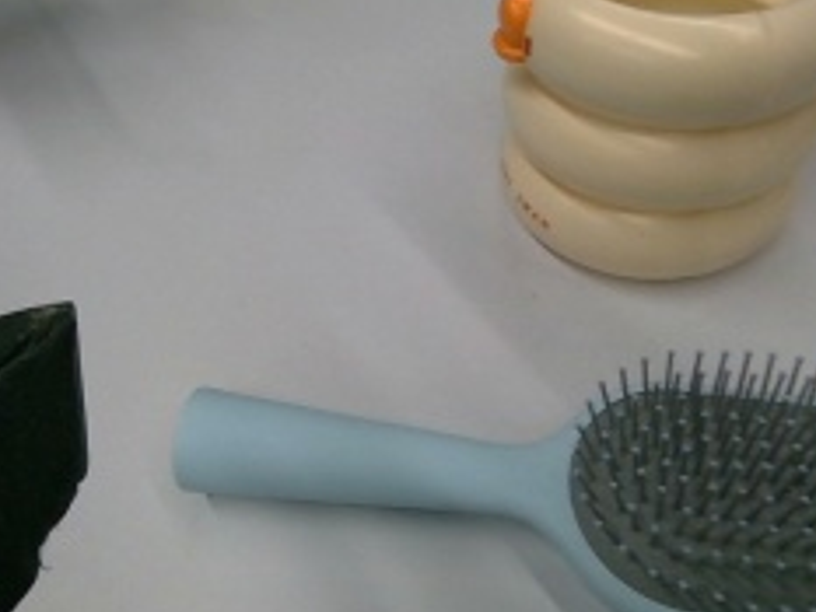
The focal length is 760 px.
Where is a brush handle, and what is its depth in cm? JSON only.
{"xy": [260, 449], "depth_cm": 21.8}
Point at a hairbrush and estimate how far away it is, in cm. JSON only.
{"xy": [674, 491], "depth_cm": 18.9}
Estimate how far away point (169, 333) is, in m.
0.272
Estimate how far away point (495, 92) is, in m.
0.345
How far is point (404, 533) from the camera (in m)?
0.217
